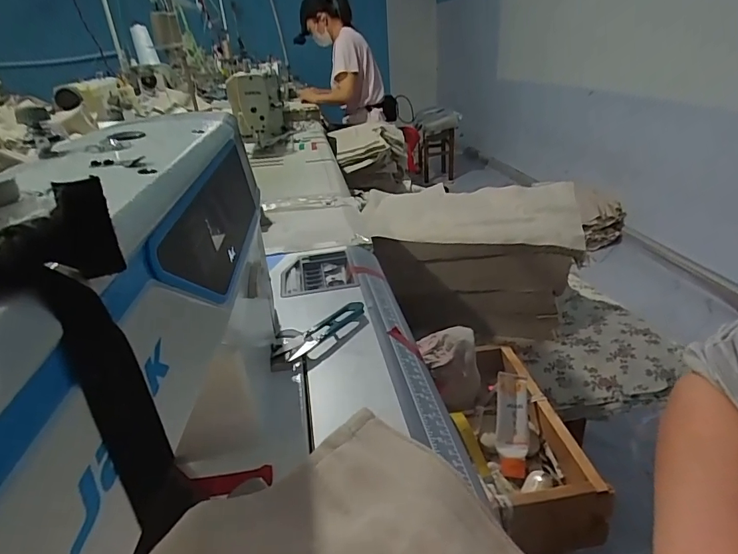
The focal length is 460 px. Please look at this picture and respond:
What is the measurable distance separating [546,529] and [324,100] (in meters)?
2.21

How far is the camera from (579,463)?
603 millimetres

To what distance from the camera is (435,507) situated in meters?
0.28

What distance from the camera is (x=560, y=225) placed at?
85.3cm

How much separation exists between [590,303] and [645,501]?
54.0cm

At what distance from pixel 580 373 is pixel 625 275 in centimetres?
123.0

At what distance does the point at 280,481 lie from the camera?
31.9 cm

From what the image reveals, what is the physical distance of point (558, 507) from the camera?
21.91 inches

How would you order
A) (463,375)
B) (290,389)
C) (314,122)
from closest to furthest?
1. (290,389)
2. (463,375)
3. (314,122)

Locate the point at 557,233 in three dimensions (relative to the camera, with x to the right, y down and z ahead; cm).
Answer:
(34.6, -7.9, 83.6)

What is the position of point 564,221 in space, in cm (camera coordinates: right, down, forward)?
(36.7, -10.4, 85.8)

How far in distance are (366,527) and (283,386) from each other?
6.46 inches

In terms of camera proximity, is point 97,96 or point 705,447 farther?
point 97,96

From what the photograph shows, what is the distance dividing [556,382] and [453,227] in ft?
1.17

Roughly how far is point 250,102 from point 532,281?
2.888ft

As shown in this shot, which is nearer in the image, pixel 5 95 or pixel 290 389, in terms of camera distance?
pixel 290 389

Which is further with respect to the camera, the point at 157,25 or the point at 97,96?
the point at 97,96

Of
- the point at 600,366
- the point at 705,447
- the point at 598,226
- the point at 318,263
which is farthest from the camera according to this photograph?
the point at 598,226

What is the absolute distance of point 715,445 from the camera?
0.961 feet

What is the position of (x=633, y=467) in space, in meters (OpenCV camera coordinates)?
(0.675, 0.486, 1.163)

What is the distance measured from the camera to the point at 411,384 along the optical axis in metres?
0.41

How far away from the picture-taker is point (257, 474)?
331 millimetres

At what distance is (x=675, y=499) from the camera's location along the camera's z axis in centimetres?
27.8
